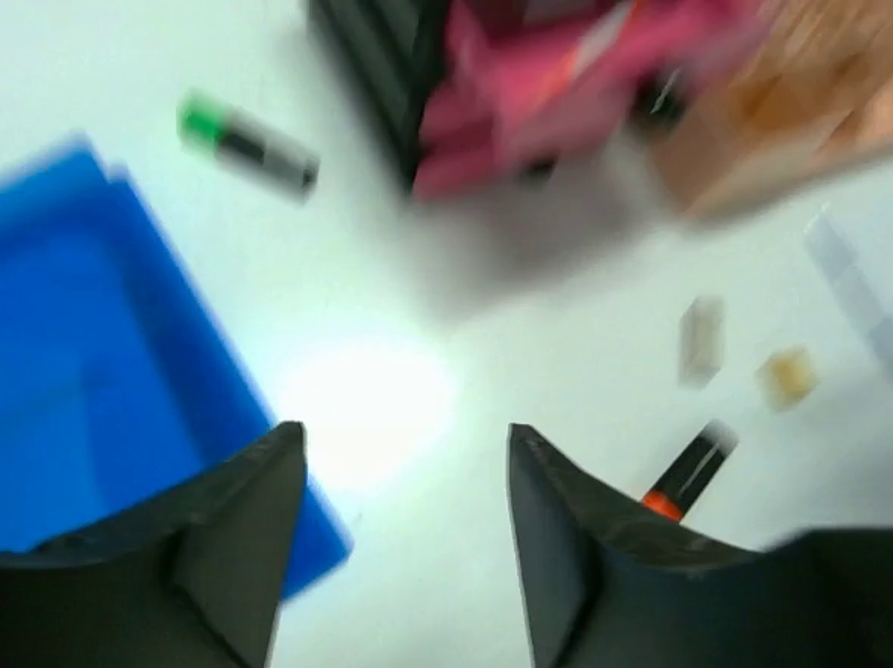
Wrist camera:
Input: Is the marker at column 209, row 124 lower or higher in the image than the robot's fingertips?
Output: Higher
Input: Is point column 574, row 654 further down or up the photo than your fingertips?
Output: Down
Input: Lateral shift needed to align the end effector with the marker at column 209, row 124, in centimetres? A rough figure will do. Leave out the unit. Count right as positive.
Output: -15
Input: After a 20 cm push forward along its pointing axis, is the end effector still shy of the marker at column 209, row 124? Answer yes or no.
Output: Yes
